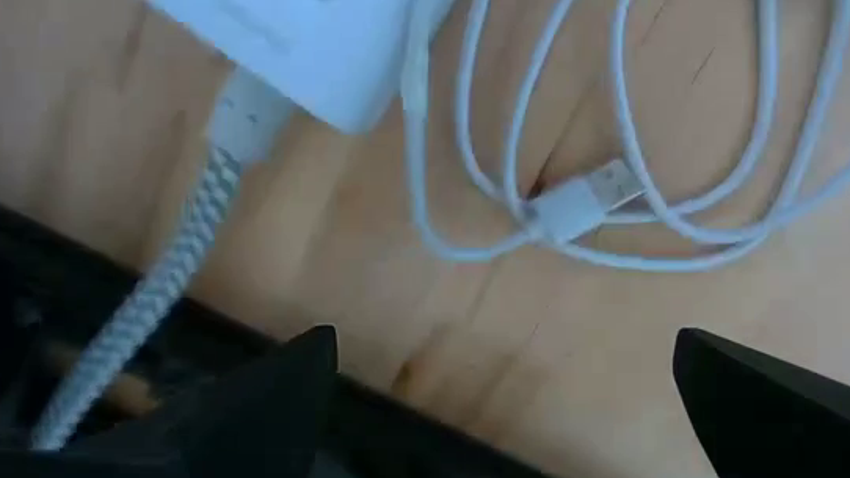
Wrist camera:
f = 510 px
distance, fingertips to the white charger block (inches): 3
